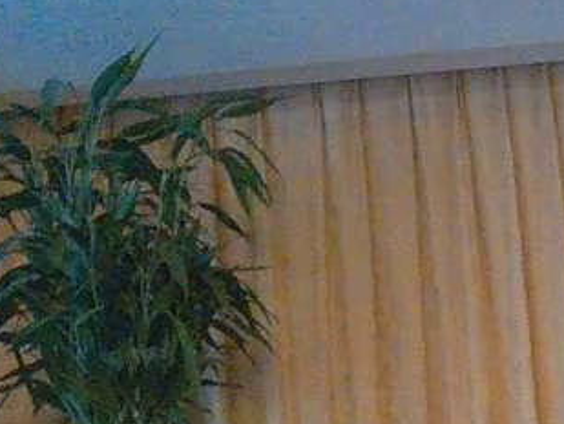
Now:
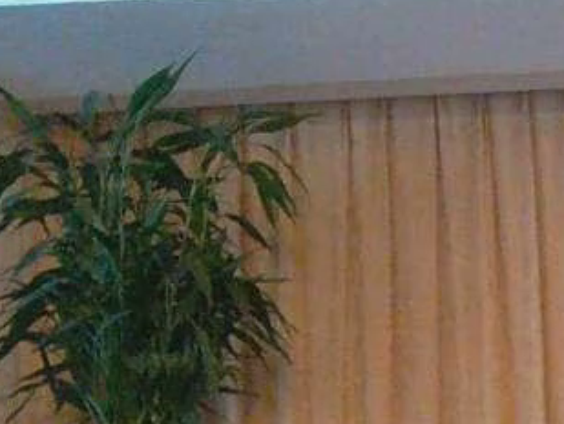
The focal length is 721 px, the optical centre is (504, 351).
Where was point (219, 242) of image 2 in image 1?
[194, 232]
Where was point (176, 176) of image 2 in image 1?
[145, 166]
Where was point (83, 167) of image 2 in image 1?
[47, 160]
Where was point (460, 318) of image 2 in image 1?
[444, 301]
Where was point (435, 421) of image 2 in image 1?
[423, 405]
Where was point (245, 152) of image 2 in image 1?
[215, 139]
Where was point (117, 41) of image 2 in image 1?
[76, 28]
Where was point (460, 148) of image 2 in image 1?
[436, 128]
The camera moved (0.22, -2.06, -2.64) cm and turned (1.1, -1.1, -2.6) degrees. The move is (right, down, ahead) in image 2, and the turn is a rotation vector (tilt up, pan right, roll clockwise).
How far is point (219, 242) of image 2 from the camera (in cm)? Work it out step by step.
In image 1: (194, 232)
Lens distortion: small
With the camera's turn undone = (194, 232) rotated by (-1.1, 1.1, 2.6) degrees = (217, 234)
Parallax in y = 234 - 242 = -8 px, too small to triangulate
Depth by eye ≈ 202.2 cm
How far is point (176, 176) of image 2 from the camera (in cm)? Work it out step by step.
In image 1: (145, 166)
Lens distortion: small
With the camera's turn undone = (145, 166) rotated by (-1.1, 1.1, 2.6) degrees = (172, 167)
Parallax in y = 167 - 176 = -9 px, too small to triangulate
Depth by eye ≈ 203.8 cm
